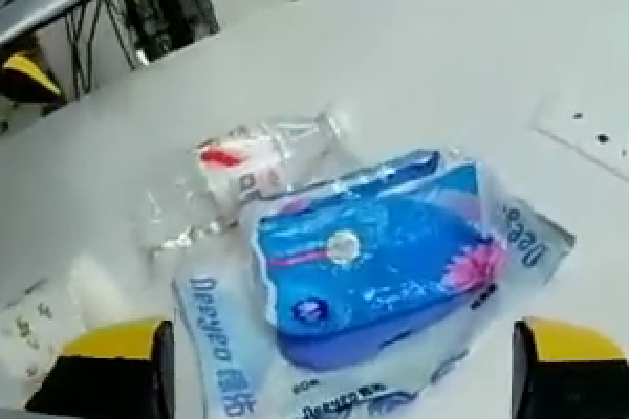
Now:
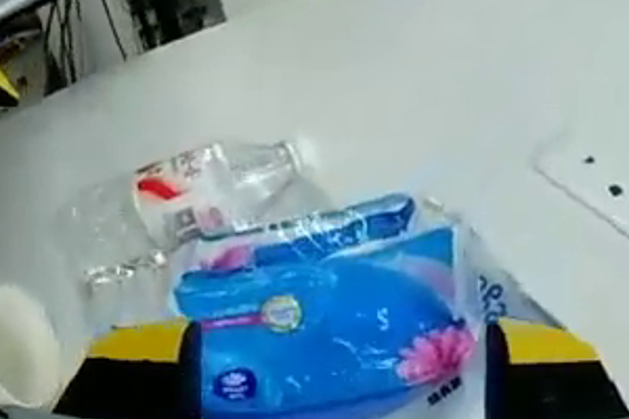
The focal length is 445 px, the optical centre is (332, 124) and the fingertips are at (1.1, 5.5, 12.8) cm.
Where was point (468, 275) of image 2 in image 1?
[491, 202]
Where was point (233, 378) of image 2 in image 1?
[307, 305]
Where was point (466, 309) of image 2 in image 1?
[492, 227]
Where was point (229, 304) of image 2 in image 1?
[300, 242]
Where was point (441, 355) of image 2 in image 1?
[477, 266]
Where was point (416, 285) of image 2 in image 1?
[450, 215]
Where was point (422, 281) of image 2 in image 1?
[454, 211]
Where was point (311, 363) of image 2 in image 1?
[371, 286]
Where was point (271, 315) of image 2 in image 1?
[334, 249]
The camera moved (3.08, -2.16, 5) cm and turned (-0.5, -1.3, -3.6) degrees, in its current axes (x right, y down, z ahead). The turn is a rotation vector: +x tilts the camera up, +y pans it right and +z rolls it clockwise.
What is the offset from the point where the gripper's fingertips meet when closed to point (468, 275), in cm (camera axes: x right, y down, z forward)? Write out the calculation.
Same point in image 1: (491, 202)
Lens distortion: too large to triangulate
Depth ≈ 19.3 cm
Right of the camera ≈ 6.4 cm
Down from the camera ≈ 7.1 cm
From the fingertips = (right, down, depth) - fingertips = (6.4, 7.1, 19.3) - (1.1, 5.5, 12.8) = (5.3, 1.6, 6.5) cm
Between the fingers? no
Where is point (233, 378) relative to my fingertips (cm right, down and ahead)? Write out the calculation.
Same point in image 1: (307, 305)
Lens distortion: too large to triangulate
Depth ≈ 17.4 cm
Right of the camera ≈ -4.5 cm
Down from the camera ≈ 11.5 cm
From the fingertips = (right, down, depth) - fingertips = (-4.5, 11.5, 17.4) - (1.1, 5.5, 12.8) = (-5.6, 6.0, 4.6) cm
Between the fingers? no
